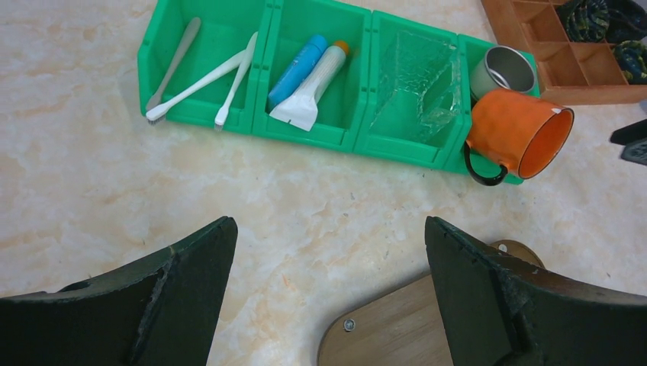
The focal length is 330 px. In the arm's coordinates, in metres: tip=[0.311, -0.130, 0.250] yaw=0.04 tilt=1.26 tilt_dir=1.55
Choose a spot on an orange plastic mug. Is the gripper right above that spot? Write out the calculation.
Orange plastic mug: pixel (522, 126)
Spot straight below the gripper: (286, 280)
Error right in the picture ≈ 0.233 m
Error up in the picture ≈ 0.152 m
Picture right, in the arm's axes = (cos(yaw), sin(yaw)) = (cos(0.04), sin(0.04)) = (0.999, 0.040)
Picture up, in the arm's axes = (-sin(yaw), cos(yaw)) = (-0.040, 0.999)
Move = error right · picture right + error up · picture up = 0.233 · (0.999, 0.040) + 0.152 · (-0.040, 0.999) = (0.227, 0.161) m
Target = tip + move = (0.311, -0.130) + (0.227, 0.161) = (0.538, 0.031) m
Distance to move = √(0.227² + 0.161²) = 0.278 m
Lined up (within 0.02 m)? 0.278 ≥ 0.02, so no
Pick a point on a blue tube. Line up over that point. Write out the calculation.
Blue tube: pixel (304, 62)
Spot straight below the gripper: (286, 280)
Error right in the picture ≈ 0.004 m
Error up in the picture ≈ 0.261 m
Picture right, in the arm's axes = (cos(yaw), sin(yaw)) = (cos(0.04), sin(0.04)) = (0.999, 0.040)
Picture up, in the arm's axes = (-sin(yaw), cos(yaw)) = (-0.040, 0.999)
Move = error right · picture right + error up · picture up = 0.004 · (0.999, 0.040) + 0.261 · (-0.040, 0.999) = (-0.006, 0.261) m
Target = tip + move = (0.311, -0.130) + (-0.006, 0.261) = (0.305, 0.131) m
Distance to move = √((-0.006)² + 0.261²) = 0.261 m
Lined up before the move (within 0.02 m)? 0.261 ≥ 0.02, so no
